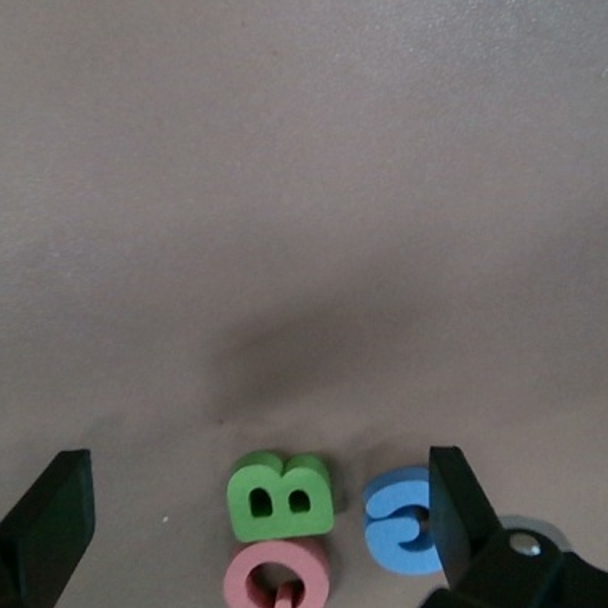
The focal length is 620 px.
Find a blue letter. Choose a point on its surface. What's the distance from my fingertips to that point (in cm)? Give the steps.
Where the fingertips would meet: at (260, 463), depth ≈ 16.4 cm
Blue letter: at (397, 525), depth ≈ 18.8 cm
Ahead = object depth − fingertip depth = 18.8 − 16.4 = 2.4 cm
Right of the fingertips ≈ 4.0 cm
Down from the fingertips ≈ 2.8 cm
Total distance = √(ahead² + right² + down²) = √(2.4² + 4.0² + 2.8²) = 5.4 cm
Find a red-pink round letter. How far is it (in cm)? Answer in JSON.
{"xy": [277, 583], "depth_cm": 20.1}
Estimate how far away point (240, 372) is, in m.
0.190
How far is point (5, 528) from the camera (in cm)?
11.5
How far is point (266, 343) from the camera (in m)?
0.188
